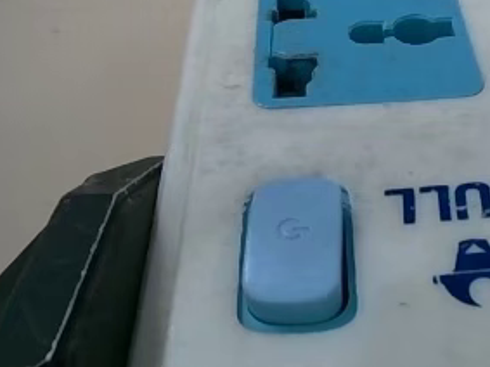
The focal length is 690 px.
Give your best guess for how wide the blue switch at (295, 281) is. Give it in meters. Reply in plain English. A gripper closing on the blue switch at (295, 281) needs an opening of about 0.011 m.
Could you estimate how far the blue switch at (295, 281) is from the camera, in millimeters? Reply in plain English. The camera sees the blue switch at (295, 281) at a depth of 68 mm.
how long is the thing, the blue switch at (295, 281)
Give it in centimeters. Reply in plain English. The actual length of the blue switch at (295, 281) is close to 1.7 cm.
